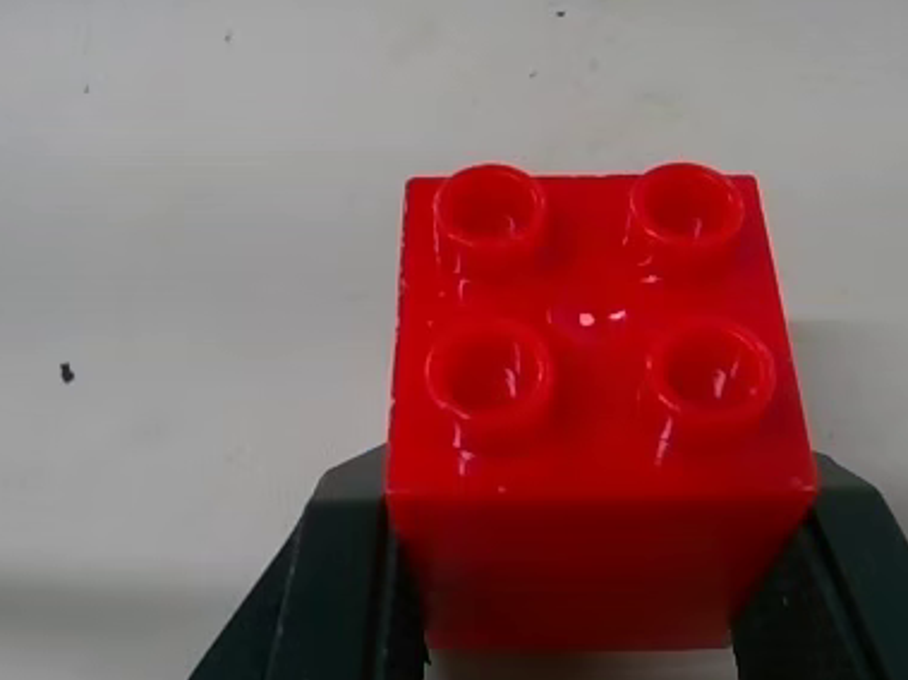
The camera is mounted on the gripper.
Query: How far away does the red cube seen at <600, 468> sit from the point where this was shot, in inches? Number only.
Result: 2.7
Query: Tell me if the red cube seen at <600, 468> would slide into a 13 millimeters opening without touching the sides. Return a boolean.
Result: False
